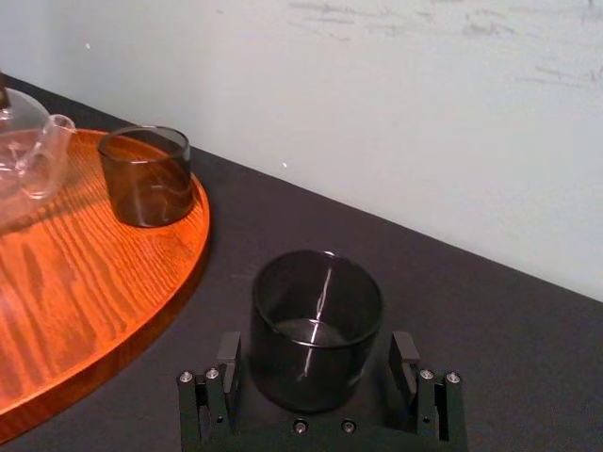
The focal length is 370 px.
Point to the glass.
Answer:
(315, 325)

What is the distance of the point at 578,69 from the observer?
0.241 metres

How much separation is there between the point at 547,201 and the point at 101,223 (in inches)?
13.90

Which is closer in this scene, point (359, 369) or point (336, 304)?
point (359, 369)

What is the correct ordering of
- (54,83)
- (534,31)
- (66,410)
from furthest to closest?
(54,83)
(534,31)
(66,410)

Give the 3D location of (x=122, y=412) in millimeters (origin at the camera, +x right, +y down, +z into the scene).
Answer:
(-90, 91, 184)

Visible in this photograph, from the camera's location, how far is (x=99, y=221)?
29.8cm

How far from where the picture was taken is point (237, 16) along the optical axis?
13.41 inches

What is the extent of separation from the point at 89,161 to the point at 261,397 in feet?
1.008

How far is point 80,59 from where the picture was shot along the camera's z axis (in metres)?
0.477

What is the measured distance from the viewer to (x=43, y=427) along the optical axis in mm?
175

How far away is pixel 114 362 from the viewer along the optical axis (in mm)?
197

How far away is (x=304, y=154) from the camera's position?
0.375m

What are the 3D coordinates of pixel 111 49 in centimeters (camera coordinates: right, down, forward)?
(-23.0, -21.9, 44.1)

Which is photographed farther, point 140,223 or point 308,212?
point 308,212

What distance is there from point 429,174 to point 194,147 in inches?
10.90

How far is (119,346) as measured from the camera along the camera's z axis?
198mm

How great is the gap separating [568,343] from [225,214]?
0.283 metres
